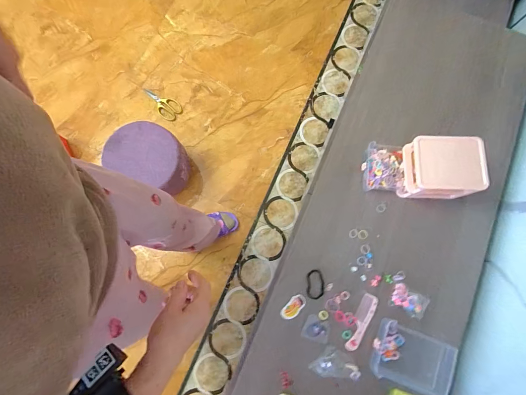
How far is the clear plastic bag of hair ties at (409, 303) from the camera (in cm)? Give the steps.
Edge pixels: (392, 291), (425, 310)
Actual size across the line of sight ≈ 9.3 cm
Apparent size = sqrt((425 - 392)^2 + (310 - 291)^2) = 38 px
Focal length ≈ 280 px
Depth = focal length * actual size / apparent size = 280 * 9.3 / 38 = 68.5 cm
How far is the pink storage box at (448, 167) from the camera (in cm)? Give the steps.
Edge pixels: (401, 167), (487, 167)
Actual size across the line of sight ≈ 21.4 cm
Apparent size = 487 - 401 = 86 px
Depth = focal length * actual size / apparent size = 280 * 21.4 / 86 = 69.7 cm
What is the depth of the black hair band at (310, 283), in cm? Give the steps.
Edge pixels: (315, 269), (315, 300)
Actual size across the line of sight ≈ 7.7 cm
Apparent size = 300 - 269 = 31 px
Depth = focal length * actual size / apparent size = 280 * 7.7 / 31 = 69.5 cm
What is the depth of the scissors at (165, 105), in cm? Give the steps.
Edge pixels: (144, 88), (175, 120)
Actual size across the line of sight ≈ 19.8 cm
Apparent size = sqrt((175 - 144)^2 + (120 - 88)^2) = 45 px
Depth = focal length * actual size / apparent size = 280 * 19.8 / 45 = 123.2 cm
